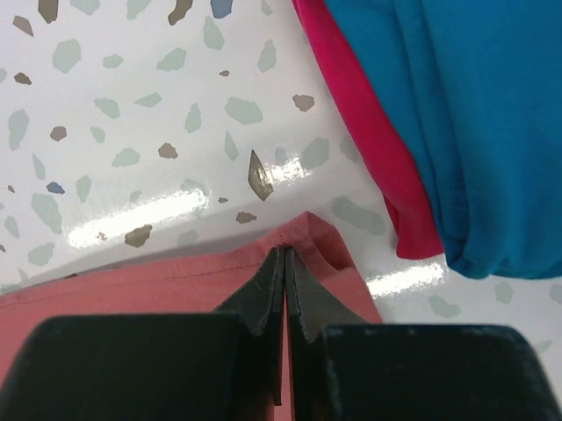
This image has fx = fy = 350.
Q1. The surface at (271,42) is how far from the camera? Reply in plain English.
A1. Estimated at 6.9 inches.

Q2. Let me know the depth of the surface at (69,74). Reply in plain English.
A2. 7.4 inches.

Q3. What's the depth to the surface at (286,178)? Reply in plain English.
A3. Approximately 7.3 inches.

